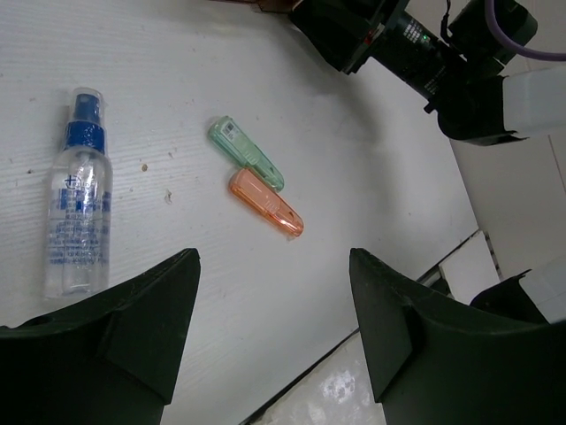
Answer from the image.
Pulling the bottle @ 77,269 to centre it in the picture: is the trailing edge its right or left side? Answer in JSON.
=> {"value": "left"}
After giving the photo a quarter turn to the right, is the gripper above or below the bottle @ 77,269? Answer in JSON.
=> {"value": "below"}
